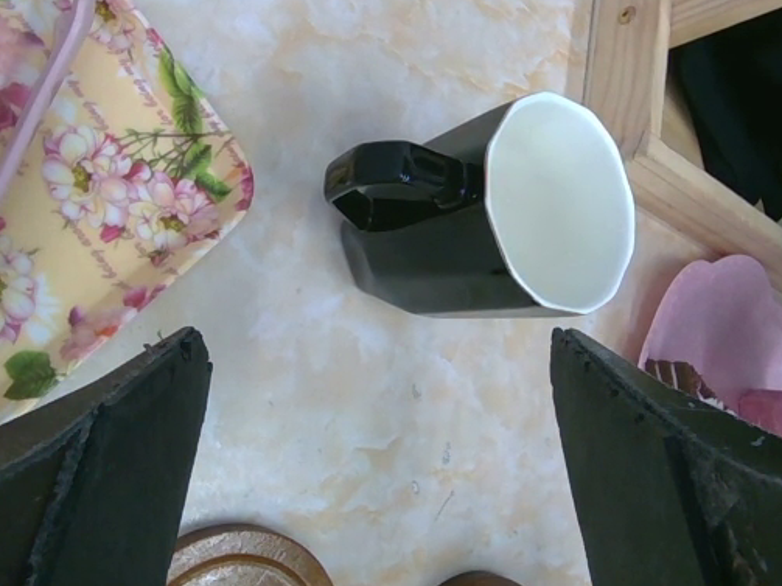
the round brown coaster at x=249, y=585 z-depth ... 27cm
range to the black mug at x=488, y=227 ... 23cm
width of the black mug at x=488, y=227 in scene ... 7cm
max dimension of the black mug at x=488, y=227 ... 13cm
